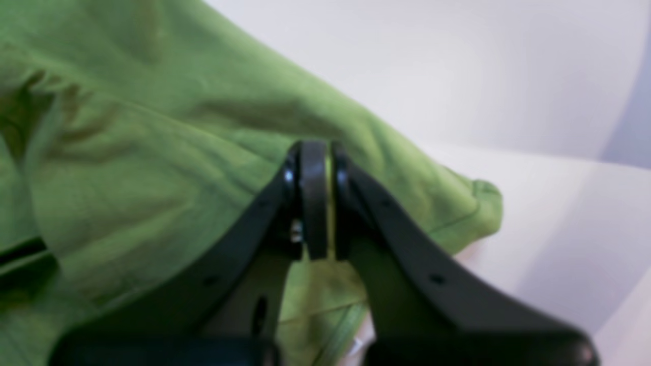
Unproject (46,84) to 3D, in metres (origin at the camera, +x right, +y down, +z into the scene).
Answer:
(-0.108, -0.038, 0.105)

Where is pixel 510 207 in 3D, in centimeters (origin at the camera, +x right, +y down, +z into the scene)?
(10.9, 1.4, 16.4)

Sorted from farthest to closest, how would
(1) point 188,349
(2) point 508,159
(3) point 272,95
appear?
(2) point 508,159
(3) point 272,95
(1) point 188,349

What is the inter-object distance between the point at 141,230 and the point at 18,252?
0.050m

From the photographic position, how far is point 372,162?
0.397ft

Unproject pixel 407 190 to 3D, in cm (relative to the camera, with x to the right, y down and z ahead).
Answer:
(3.6, 0.3, 12.4)

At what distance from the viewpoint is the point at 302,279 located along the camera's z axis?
13.4 cm

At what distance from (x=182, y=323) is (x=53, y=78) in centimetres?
12.0

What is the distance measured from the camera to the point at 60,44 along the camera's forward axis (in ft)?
0.363

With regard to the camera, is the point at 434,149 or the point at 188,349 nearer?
the point at 188,349

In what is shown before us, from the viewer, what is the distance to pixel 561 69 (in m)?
0.164

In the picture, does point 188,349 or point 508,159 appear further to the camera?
point 508,159

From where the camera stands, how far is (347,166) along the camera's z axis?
94 millimetres

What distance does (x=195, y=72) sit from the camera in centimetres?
11.7

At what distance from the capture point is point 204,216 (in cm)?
11.5

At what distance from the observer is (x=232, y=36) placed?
0.386 ft

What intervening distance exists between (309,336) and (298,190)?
8.8cm

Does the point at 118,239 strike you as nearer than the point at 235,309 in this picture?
No

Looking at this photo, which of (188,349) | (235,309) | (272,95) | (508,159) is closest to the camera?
(188,349)

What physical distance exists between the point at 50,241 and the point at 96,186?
2.7cm

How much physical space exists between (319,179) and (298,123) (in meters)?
0.044

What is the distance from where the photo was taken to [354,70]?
13.8cm

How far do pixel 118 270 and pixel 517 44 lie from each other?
0.228 metres
